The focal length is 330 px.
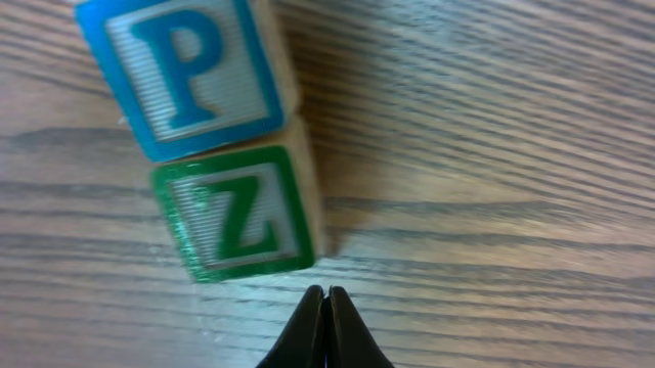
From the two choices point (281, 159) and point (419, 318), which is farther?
point (419, 318)

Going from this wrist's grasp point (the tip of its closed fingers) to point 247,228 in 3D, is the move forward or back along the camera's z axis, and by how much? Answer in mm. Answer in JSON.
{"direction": "back", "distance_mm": 21}

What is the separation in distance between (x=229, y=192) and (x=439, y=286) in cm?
8.2

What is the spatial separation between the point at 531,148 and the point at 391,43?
2.01 inches

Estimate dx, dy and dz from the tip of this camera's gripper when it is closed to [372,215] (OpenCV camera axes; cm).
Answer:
(1.5, -2.5, 0.9)

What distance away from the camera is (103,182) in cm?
10.0

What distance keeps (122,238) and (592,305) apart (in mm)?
163

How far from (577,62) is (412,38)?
4.4 centimetres

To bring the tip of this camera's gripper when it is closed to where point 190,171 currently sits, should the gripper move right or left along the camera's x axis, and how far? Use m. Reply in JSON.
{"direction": "left", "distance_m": 0.027}

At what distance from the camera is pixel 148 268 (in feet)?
0.368

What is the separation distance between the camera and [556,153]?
0.096 metres

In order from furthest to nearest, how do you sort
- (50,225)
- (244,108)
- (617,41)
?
(50,225)
(617,41)
(244,108)

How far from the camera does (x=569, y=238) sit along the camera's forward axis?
10.7 centimetres

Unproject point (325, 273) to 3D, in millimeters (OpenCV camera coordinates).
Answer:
(0, 31, 112)

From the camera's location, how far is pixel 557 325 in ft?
0.396

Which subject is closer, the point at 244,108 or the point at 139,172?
the point at 244,108

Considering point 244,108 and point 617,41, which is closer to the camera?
point 244,108

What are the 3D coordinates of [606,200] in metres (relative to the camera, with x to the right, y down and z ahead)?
(0.087, 0.006, 0.101)

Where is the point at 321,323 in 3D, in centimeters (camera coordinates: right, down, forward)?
(-0.1, 3.2, 7.4)

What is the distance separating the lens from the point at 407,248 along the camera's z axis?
4.27 inches

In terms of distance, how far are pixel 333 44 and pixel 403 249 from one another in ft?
0.218

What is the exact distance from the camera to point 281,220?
0.239 feet

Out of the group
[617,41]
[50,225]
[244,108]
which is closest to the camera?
[244,108]

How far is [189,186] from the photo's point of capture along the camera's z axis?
0.230 feet

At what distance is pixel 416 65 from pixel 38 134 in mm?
108

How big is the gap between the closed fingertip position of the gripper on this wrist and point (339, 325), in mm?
27

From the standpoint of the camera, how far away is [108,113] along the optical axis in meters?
0.092
